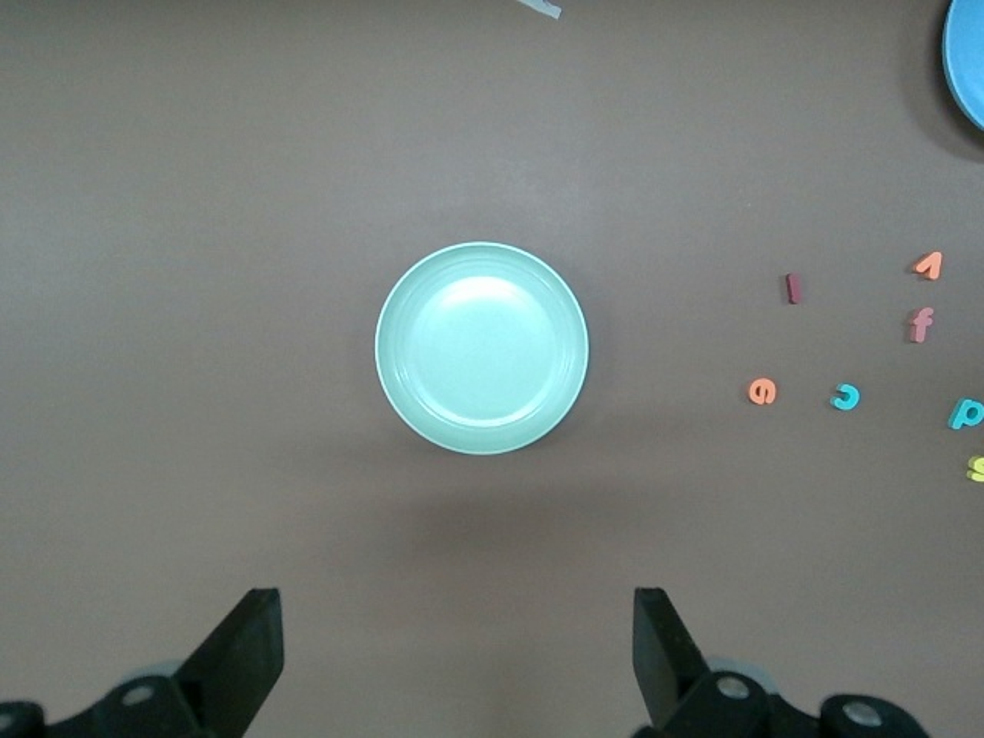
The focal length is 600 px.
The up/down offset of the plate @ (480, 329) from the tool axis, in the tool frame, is 0.070m up.
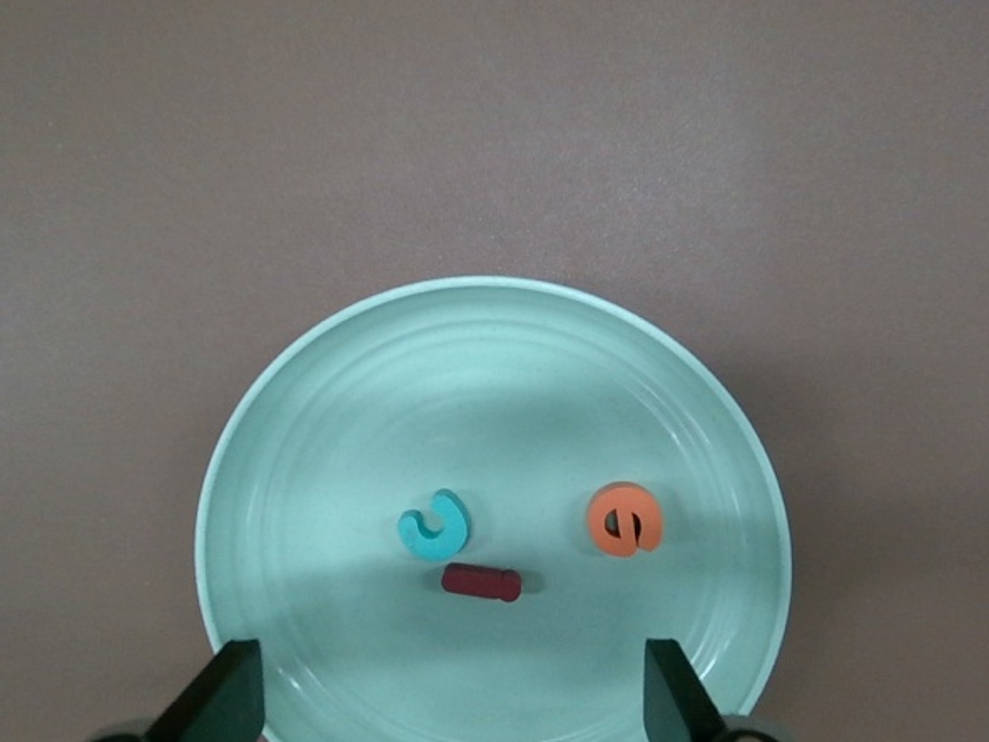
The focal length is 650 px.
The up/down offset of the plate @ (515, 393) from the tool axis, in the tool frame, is 0.062m up.
